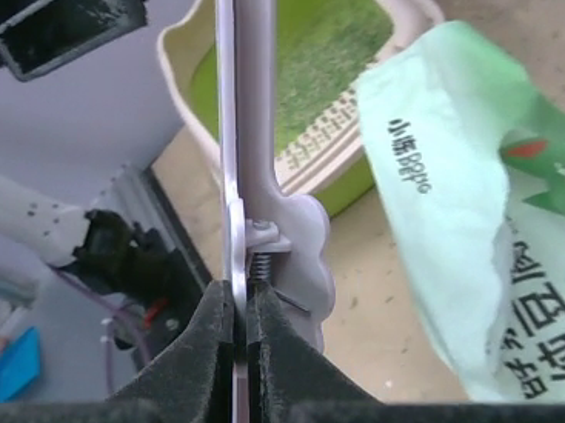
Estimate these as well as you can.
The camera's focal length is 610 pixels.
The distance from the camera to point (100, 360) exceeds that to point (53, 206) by 14.0 cm.
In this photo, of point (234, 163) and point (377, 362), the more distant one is point (377, 362).
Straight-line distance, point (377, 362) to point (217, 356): 46.7 cm.
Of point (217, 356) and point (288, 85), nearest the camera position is point (217, 356).
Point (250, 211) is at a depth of 15.3 cm.
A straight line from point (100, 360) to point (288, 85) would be 44.9 cm long.
